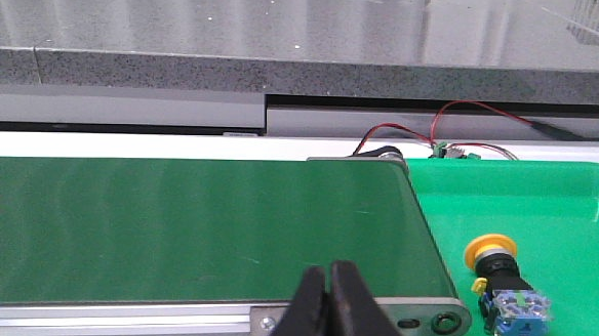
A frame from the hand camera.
(1) Is the green tray at x=574, y=240 within a radius of 80 centimeters around the gripper fingertips? Return a boolean.
Solution: True
(2) How far does the button at x=506, y=286 sit to either side of the jaws? Round it.
Solution: Right by 11 centimeters
(3) What forward advance puts the fingertips level with the button at x=506, y=286? Round it.
Solution: 17 centimeters
(4) How far must the end effector move forward until its tips are level with the green belt at x=205, y=228? Round it.
Solution: 16 centimeters
(5) Lateral offset, tool tip to the green belt at x=205, y=228? Round it.
Solution: Left by 7 centimeters
